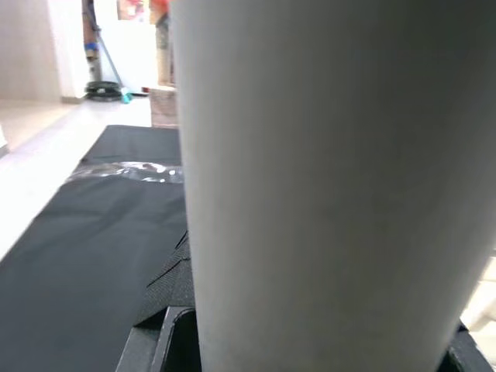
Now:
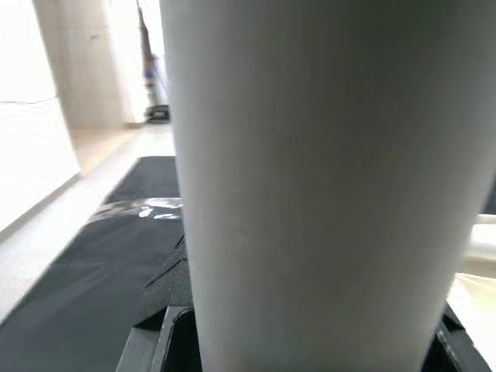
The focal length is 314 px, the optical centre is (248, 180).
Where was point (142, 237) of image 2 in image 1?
[129, 196]
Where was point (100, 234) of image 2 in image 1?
[83, 192]
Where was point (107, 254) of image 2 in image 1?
[95, 210]
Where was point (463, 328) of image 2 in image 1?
on the gripper
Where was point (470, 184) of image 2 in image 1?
out of view
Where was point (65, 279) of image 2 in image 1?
[55, 230]
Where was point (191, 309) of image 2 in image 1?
on the gripper
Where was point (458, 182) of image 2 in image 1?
out of view
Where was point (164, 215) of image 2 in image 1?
[147, 178]
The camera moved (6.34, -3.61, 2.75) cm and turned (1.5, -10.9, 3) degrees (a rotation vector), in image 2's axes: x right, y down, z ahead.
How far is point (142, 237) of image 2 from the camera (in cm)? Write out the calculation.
Match in image 1: (129, 196)
Lens distortion: small
Without the rotation = (129, 196) rotated by (-1.5, 10.9, -3) degrees = (194, 208)
Shift in x = 194 - 142 = 52 px
Pixels from centre = 194 - 248 = -54 px
Depth = (focal length · move right - pixels from centre · move ahead) / shift = (314 · 6.34 - (-54) · 2.75) / 52 = (1990.76 - (-148.5)) / 52 = 2139.26 / 52 = 41.1 cm
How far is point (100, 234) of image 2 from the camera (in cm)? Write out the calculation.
Match in image 1: (83, 192)
Lens distortion: small
Without the rotation = (83, 192) rotated by (-1.5, 10.9, -3) degrees = (154, 206)
Shift in x = 154 - 100 = 54 px
Pixels from centre = 154 - 248 = -94 px
Depth = (focal length · move right - pixels from centre · move ahead) / shift = (314 · 6.34 - (-94) · 2.75) / 54 = (1990.76 - (-258.5)) / 54 = 2249.26 / 54 = 41.7 cm
